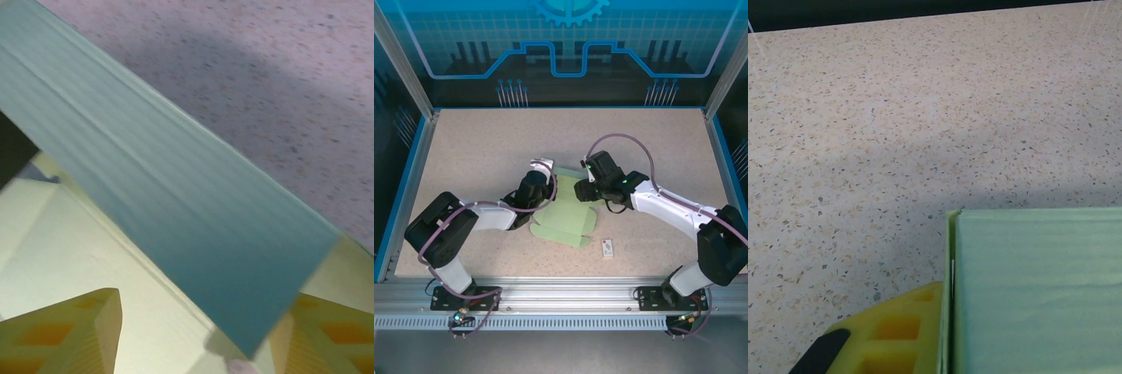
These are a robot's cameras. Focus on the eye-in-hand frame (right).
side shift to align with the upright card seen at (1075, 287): Right by 2.2 cm
